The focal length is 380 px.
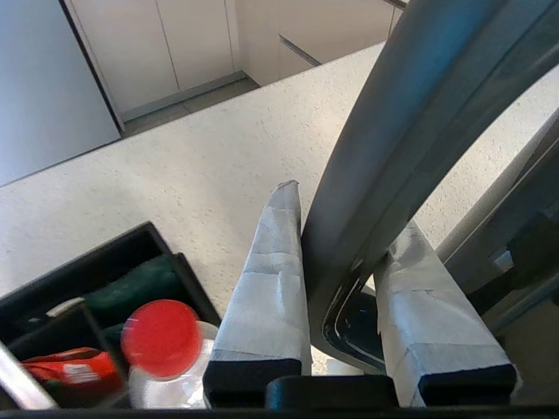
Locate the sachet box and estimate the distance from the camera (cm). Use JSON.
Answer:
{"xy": [101, 297], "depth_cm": 32.7}

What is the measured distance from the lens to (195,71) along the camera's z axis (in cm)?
200.6

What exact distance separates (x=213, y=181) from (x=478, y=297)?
45.1 centimetres

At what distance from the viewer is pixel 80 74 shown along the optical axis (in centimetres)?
164.1

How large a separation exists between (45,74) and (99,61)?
0.755 feet

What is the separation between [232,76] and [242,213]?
5.996ft

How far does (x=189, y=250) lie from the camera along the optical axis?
0.465 m

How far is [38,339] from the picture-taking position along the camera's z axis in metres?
0.311

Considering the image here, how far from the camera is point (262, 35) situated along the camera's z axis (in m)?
1.810

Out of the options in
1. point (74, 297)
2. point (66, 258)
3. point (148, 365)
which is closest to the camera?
point (148, 365)

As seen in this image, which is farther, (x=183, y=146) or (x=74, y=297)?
(x=183, y=146)

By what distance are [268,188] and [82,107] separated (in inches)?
60.60

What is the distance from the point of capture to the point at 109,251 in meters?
0.353

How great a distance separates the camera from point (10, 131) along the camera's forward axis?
5.350 ft

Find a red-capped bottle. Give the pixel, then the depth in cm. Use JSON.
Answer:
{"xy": [160, 338], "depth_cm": 17.7}

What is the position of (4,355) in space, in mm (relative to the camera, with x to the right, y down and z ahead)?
(-209, 112, 295)

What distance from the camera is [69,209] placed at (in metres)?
0.509

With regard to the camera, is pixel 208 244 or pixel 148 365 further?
pixel 208 244

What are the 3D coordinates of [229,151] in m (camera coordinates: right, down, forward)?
(-0.075, -0.088, 0.582)
